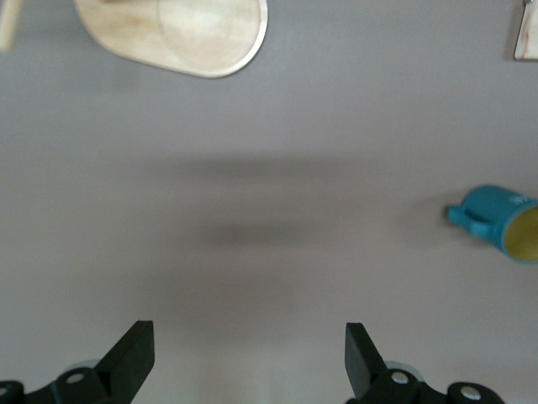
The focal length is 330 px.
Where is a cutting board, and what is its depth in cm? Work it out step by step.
Position in the image: (206, 38)
Opposite edges: (95, 38), (262, 38)
Size in pixels = 262 - 95 = 167 px
Actual size ≈ 19.6 cm
Depth = focal length · actual size / size in pixels = 330 · 19.6 / 167 = 38.7 cm
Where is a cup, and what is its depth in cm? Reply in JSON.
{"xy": [499, 215], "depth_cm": 39.8}
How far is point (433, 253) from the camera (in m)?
0.50
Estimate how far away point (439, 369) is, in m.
0.57
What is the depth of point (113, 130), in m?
0.42
